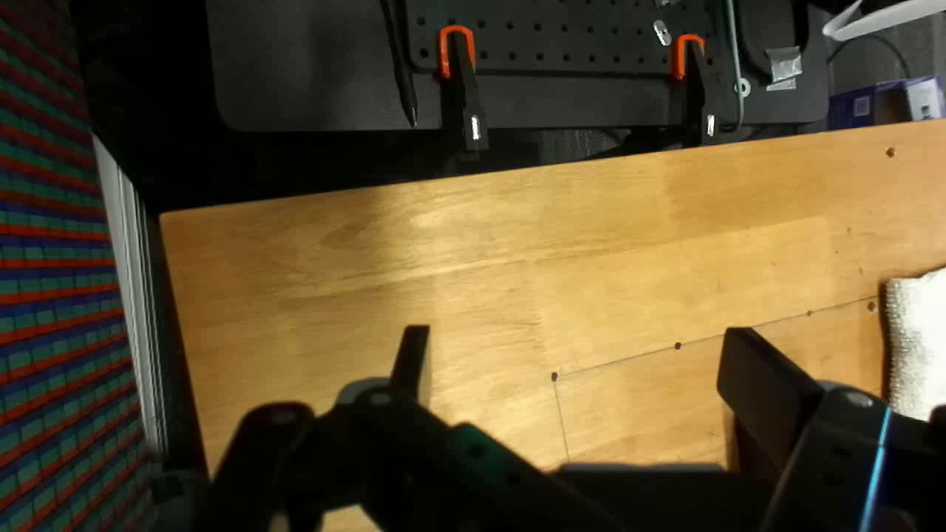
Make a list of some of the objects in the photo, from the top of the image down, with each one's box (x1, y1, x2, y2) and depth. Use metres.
1. black pen: [381, 0, 418, 128], 0.437 m
2. orange and black clamp: [438, 25, 489, 151], 0.421 m
3. orange and black clamp: [672, 34, 724, 147], 0.506 m
4. white towel: [885, 269, 946, 420], 0.458 m

